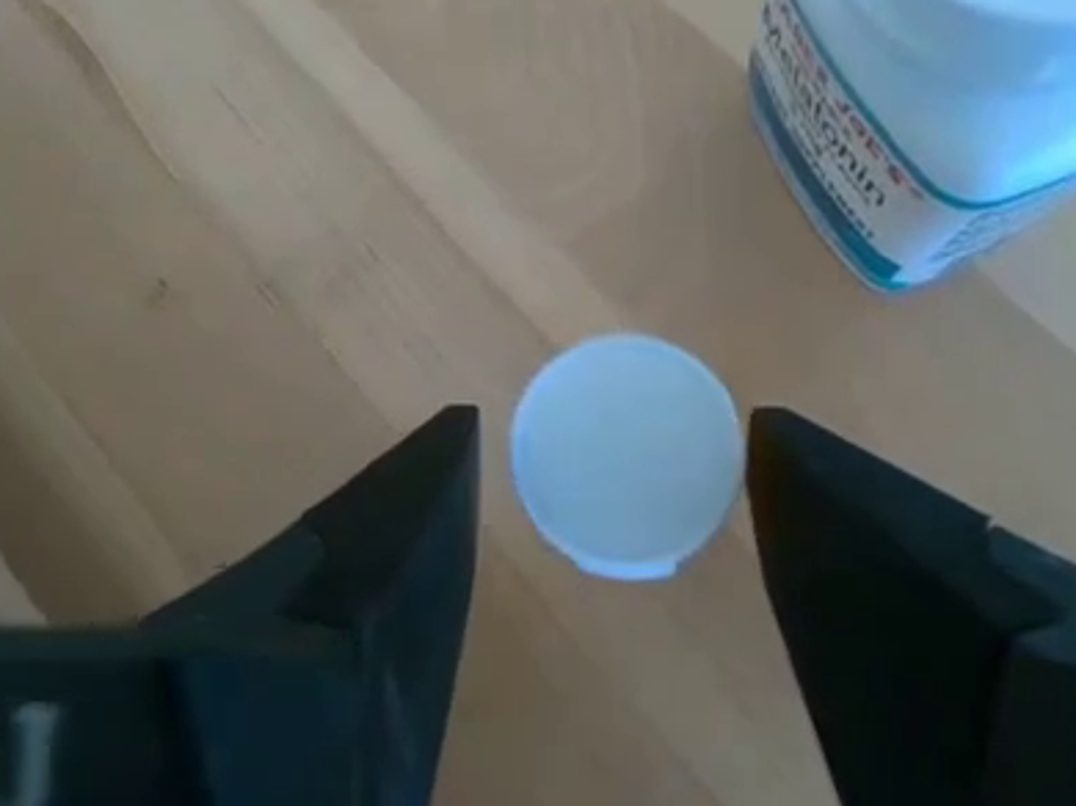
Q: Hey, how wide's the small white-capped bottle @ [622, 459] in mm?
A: ~25 mm
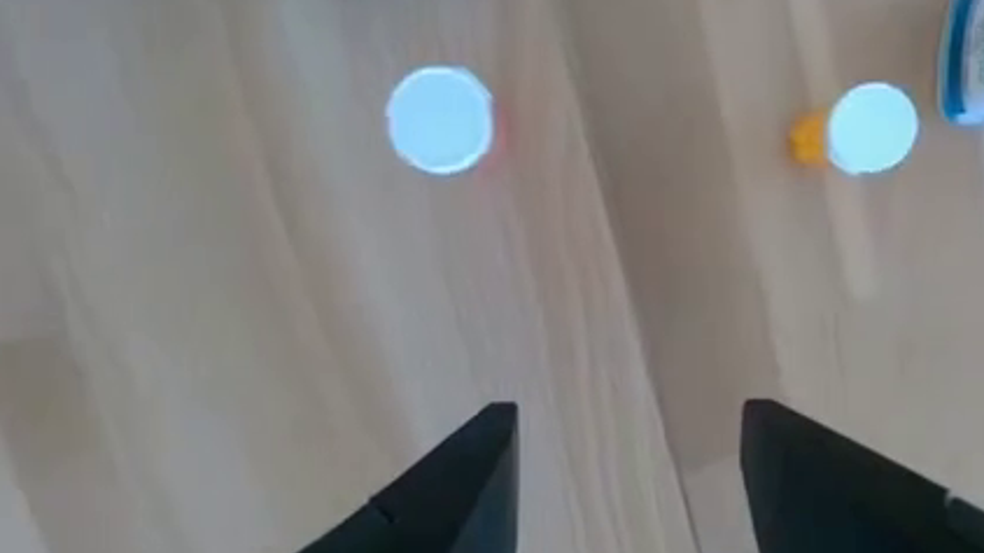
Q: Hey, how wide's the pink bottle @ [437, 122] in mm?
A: ~28 mm
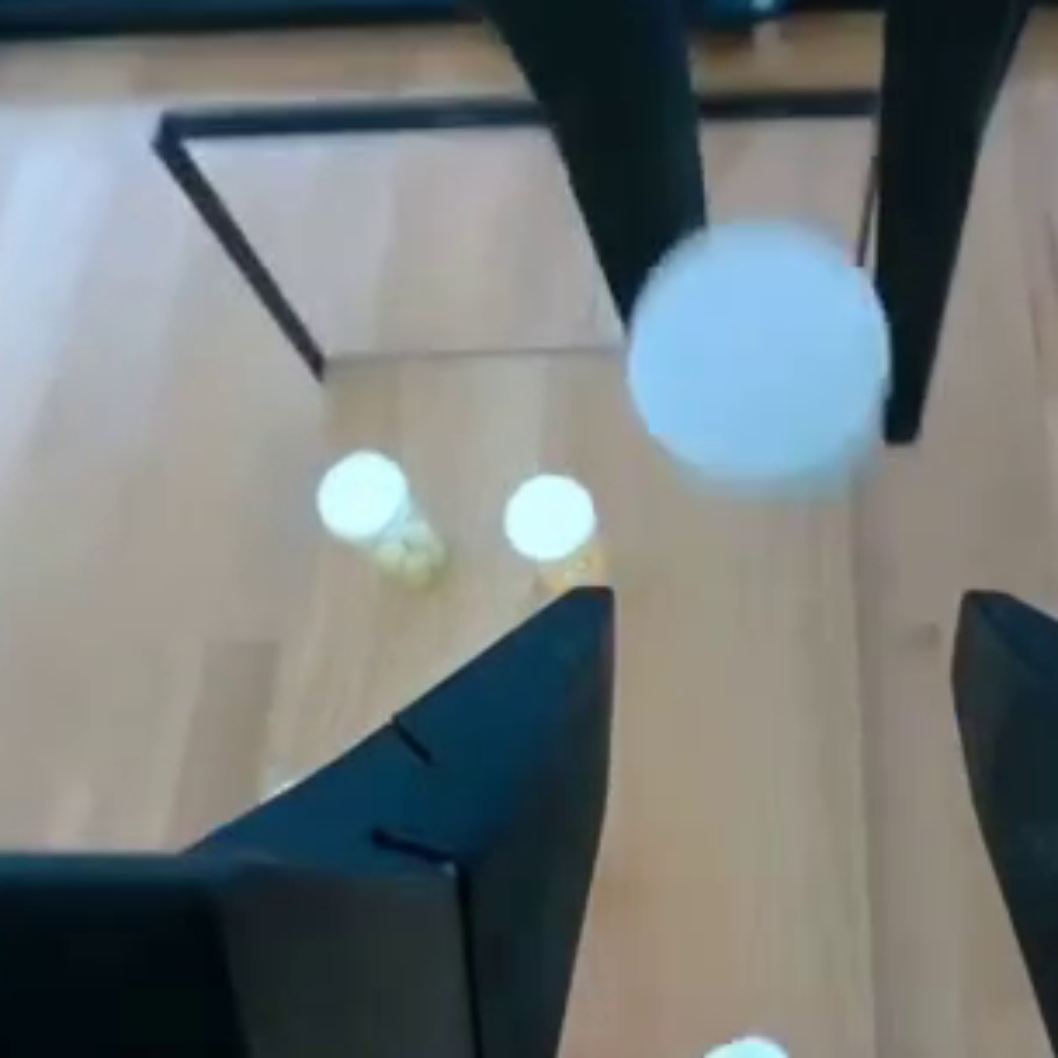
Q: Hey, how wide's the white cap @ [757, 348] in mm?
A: ~27 mm
